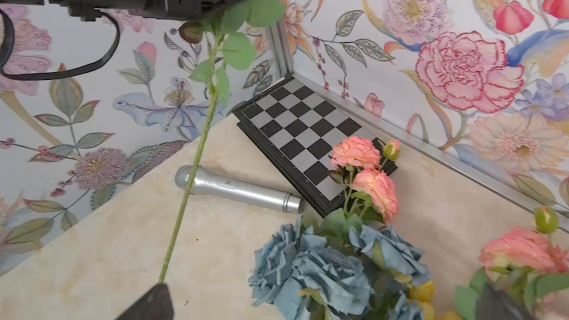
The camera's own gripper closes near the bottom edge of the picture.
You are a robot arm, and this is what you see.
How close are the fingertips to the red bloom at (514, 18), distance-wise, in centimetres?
The gap is 41.6 cm.

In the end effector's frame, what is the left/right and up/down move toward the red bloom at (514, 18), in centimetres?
Shift 23.4 cm to the right and 3.1 cm up.

